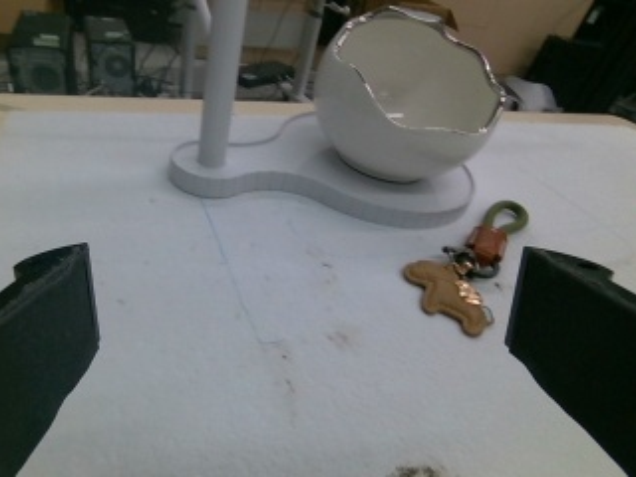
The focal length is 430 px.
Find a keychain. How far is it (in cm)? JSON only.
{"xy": [452, 299], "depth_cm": 24.9}
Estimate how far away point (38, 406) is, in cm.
6.7
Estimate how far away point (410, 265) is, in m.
0.268
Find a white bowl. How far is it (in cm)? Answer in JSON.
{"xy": [408, 94], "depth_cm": 36.5}
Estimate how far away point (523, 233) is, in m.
0.331
